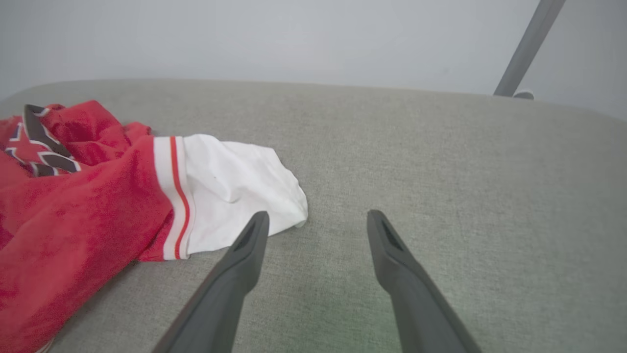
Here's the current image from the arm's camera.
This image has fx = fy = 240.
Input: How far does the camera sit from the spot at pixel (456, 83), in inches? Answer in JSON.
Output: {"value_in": 18.9}
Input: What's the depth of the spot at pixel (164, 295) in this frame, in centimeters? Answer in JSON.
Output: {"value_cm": 17.5}
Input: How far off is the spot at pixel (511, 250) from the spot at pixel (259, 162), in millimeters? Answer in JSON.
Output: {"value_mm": 206}
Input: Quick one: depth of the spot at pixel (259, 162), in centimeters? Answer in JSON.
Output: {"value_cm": 20.2}
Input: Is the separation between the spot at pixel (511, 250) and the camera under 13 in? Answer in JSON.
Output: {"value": true}
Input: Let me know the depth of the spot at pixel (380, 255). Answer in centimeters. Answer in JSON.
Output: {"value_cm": 8.7}
